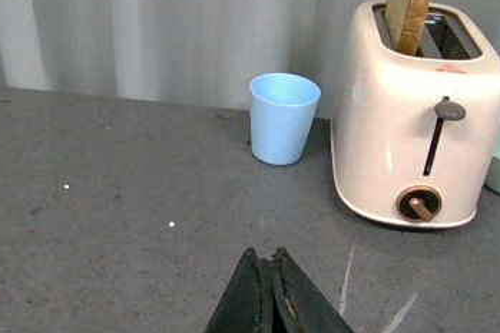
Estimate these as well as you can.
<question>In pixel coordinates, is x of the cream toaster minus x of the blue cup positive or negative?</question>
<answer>Positive.</answer>
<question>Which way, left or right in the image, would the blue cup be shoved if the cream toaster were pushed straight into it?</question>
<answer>Left.</answer>
